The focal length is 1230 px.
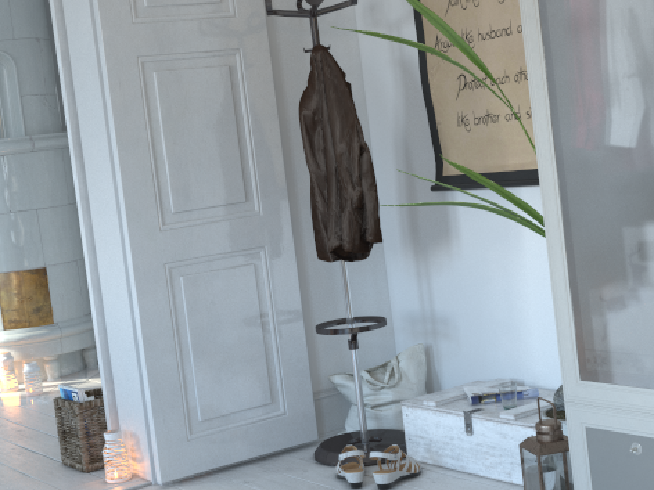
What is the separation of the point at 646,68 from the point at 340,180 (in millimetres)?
1726

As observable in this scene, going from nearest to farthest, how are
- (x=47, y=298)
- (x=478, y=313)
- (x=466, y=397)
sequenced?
(x=466, y=397), (x=478, y=313), (x=47, y=298)

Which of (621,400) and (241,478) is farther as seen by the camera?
(241,478)

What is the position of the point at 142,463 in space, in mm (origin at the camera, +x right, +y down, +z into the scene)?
(-658, 775, 4344)

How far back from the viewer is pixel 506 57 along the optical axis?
413 cm

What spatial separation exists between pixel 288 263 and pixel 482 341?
2.48 feet

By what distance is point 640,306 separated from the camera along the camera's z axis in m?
5.26

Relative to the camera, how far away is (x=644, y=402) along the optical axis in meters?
2.94

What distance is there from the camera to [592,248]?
5530 mm

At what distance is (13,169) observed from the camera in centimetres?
649

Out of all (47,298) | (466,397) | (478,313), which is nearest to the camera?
(466,397)

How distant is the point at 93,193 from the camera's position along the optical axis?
14.3 feet

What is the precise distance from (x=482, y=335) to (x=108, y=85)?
161 centimetres

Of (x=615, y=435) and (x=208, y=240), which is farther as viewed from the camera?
(x=208, y=240)

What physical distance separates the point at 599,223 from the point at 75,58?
8.13 ft

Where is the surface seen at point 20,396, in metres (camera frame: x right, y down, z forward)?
(-1.59, 0.79, 6.29)

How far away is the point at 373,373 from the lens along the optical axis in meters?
4.69

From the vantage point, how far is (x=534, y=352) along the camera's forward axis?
4.29 metres

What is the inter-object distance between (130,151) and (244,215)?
1.65ft

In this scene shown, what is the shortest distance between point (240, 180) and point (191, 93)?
1.19 feet

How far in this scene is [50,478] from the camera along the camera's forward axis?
4.55 metres

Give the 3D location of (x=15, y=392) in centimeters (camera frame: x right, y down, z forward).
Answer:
(-165, 78, 642)

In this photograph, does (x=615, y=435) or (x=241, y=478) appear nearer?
(x=615, y=435)
